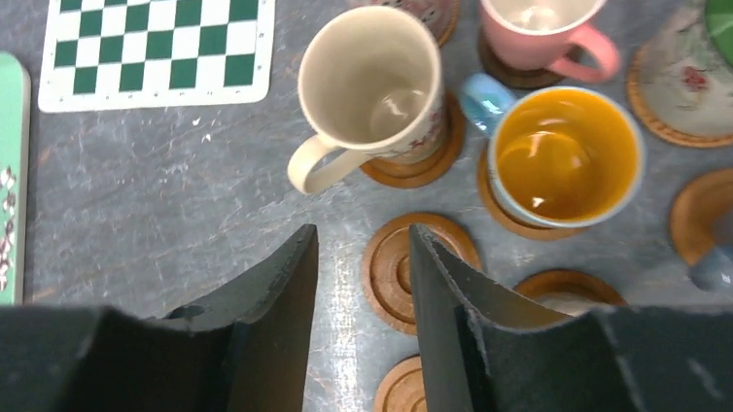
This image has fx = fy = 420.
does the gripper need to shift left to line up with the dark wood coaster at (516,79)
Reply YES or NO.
NO

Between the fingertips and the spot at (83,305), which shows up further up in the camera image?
the fingertips

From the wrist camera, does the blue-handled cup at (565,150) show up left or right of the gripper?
right

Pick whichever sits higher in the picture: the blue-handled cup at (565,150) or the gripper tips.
the blue-handled cup at (565,150)

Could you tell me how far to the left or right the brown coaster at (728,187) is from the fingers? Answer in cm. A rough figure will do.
right: 28cm

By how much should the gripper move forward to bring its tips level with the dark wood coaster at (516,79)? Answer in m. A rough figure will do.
approximately 0.23m

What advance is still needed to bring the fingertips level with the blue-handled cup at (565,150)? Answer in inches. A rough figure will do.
approximately 6in

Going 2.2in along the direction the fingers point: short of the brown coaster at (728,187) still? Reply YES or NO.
YES

